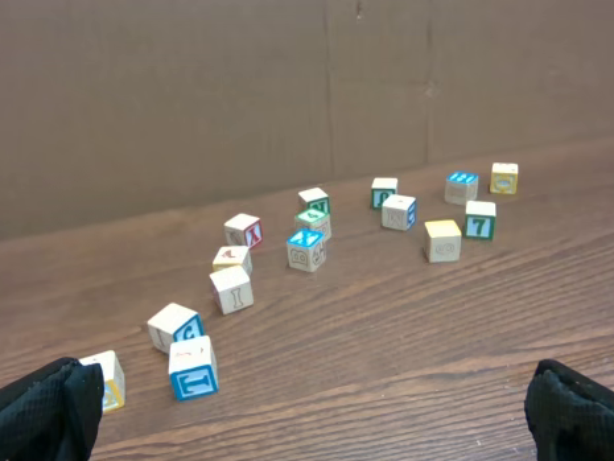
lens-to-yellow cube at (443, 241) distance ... 42.3 cm
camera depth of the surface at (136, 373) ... 33.7 cm
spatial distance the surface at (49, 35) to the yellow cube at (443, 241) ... 51.4 cm
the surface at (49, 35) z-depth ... 50.7 cm
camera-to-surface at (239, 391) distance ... 31.2 cm
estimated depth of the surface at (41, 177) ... 57.8 cm
